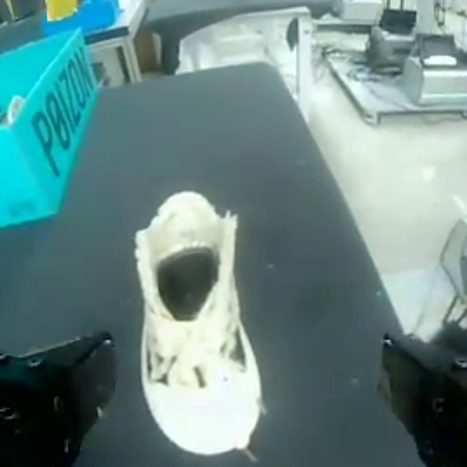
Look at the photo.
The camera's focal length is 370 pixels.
Prompt: Ignore everything else; how wide is the shoe in meters?
Response: It measures about 0.077 m.

Prompt: I'd like the distance from the camera to the shoe. (in meters)
Response: I'd estimate 0.256 m.

